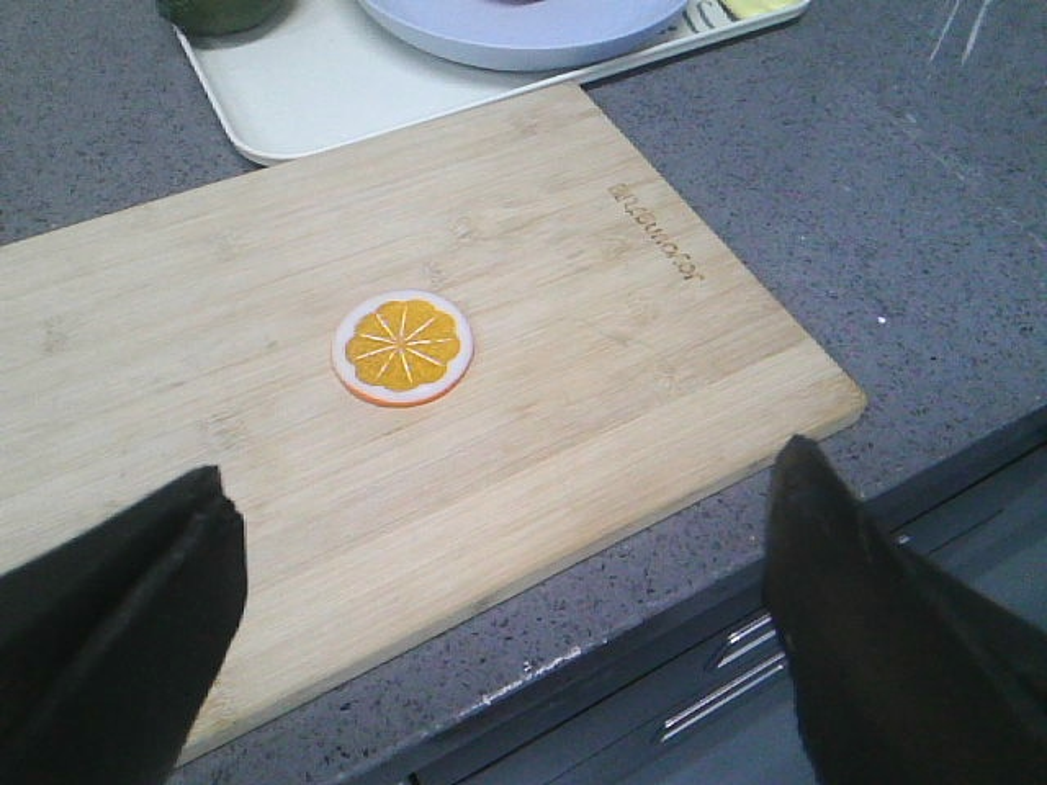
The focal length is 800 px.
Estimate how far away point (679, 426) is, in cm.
31.5
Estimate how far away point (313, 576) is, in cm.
27.4
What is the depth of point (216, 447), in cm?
30.2
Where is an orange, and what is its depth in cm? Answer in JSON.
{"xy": [401, 350], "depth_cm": 32.8}
